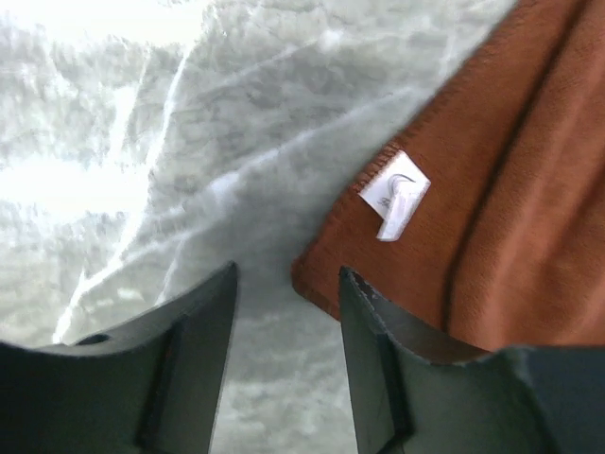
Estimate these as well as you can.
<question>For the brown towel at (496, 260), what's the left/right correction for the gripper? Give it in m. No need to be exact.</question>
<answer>My estimate is 0.10 metres to the right.</answer>
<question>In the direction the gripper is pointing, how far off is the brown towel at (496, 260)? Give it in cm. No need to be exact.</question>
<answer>Around 2 centimetres forward.</answer>
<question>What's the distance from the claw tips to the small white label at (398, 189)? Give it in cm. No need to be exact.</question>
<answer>Approximately 6 centimetres.</answer>
